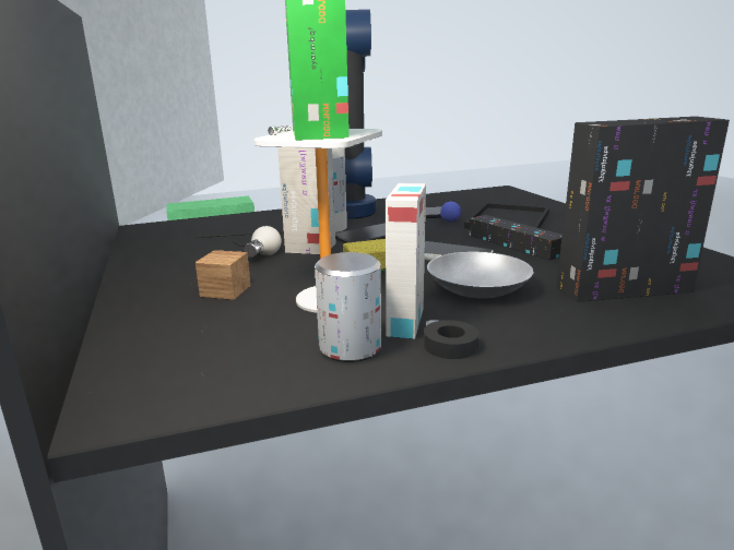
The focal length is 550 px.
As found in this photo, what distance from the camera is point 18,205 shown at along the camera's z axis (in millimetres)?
485

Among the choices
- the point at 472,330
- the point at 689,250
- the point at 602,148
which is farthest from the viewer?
the point at 689,250

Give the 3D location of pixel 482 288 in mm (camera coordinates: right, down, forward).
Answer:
(154, 18, 745)

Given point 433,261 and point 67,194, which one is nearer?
point 67,194

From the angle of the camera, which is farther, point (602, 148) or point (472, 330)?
point (602, 148)

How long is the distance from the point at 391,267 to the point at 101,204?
0.634m

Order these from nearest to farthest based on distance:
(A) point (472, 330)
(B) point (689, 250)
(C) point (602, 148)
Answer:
(A) point (472, 330), (C) point (602, 148), (B) point (689, 250)

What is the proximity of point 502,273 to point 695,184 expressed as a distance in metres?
0.270

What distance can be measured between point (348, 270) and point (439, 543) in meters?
1.003

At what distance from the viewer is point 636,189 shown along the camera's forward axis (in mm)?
728

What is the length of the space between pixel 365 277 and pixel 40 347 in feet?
1.062

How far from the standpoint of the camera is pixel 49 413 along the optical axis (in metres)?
0.496

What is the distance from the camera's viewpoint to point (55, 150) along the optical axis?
669 mm

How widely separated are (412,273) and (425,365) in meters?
0.107

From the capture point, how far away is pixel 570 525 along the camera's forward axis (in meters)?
1.386

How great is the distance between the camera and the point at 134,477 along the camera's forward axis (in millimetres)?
950

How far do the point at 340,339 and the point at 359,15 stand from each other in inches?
29.03

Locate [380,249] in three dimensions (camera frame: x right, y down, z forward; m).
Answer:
(0.022, -0.041, 0.885)

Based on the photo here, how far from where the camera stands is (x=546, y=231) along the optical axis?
971mm

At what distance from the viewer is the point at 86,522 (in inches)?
22.74

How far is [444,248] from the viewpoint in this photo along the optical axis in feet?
3.223

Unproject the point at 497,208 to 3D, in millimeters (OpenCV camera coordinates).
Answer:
(294, -149, 1260)

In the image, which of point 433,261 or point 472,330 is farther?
point 433,261
